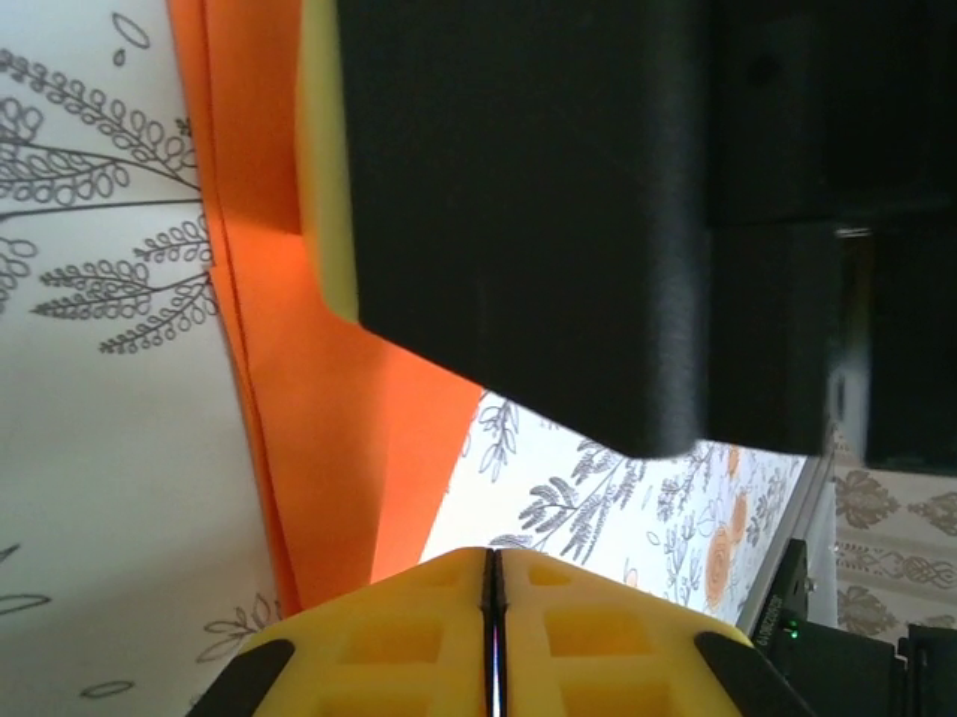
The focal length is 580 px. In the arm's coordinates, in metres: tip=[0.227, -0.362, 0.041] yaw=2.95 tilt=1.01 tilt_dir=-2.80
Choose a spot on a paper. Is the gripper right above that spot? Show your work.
Paper: at (314, 418)
Where the gripper would land: (387, 544)
Error right in the image ≈ -0.015 m
Error up in the image ≈ 0.026 m
Image right, in the arm's axes = (cos(yaw), sin(yaw)) = (cos(2.95), sin(2.95)) = (-0.982, 0.190)
Image up, in the arm's axes = (-sin(yaw), cos(yaw)) = (-0.190, -0.982)
Move = error right * image right + error up * image up = -0.015 * (-0.982, 0.190) + 0.026 * (-0.190, -0.982) = (0.010, -0.028) m
Goal = tip + move = (0.227, -0.362) + (0.010, -0.028) = (0.237, -0.390) m
Length of the move = sqrt(0.010^2 + (-0.028)^2) = 0.030 m
Lined up (within 0.02 m)? 0.030 >= 0.02, so no
